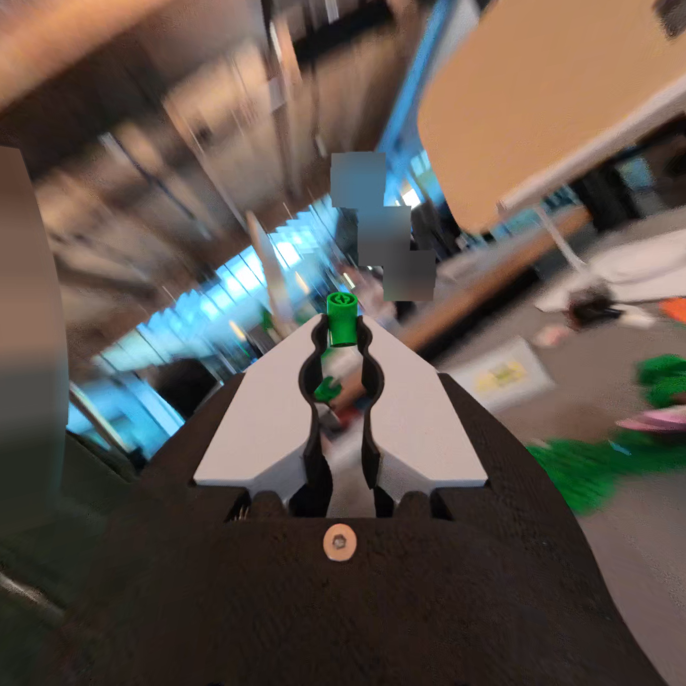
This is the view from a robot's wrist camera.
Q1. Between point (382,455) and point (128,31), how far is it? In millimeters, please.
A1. Close to 2665 mm.

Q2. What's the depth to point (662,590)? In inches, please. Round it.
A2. Maybe 5 in.

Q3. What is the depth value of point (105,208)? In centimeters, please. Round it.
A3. 336 cm from the camera.

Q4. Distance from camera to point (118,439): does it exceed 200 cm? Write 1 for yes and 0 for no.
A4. 1

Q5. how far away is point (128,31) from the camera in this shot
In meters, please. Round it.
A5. Estimated at 1.63 m.

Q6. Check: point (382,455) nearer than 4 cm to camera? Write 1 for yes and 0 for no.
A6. 0

